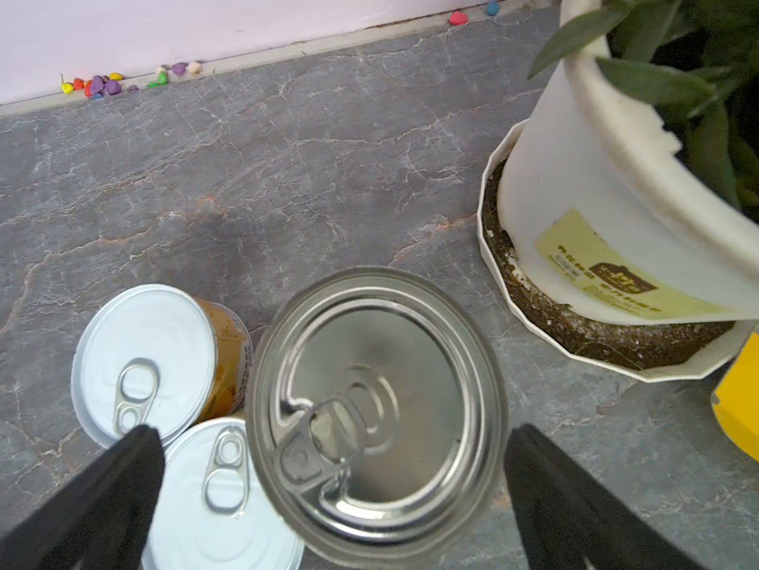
[request] Find the gripper displacement, left-right and up-down in the camera view, that aligns it with the potted plant. Use centimetres.
[reply] Right: 8.9 cm; up: 5.5 cm
[request] Do you know how far the fingertips are from the silver-topped can at (379,409), in centimetres?
[reply] 3.2 cm
[request] How deep is the potted plant relative to the fingertips, in the gripper's pointing direction, in centimetres?
[reply] 2.9 cm
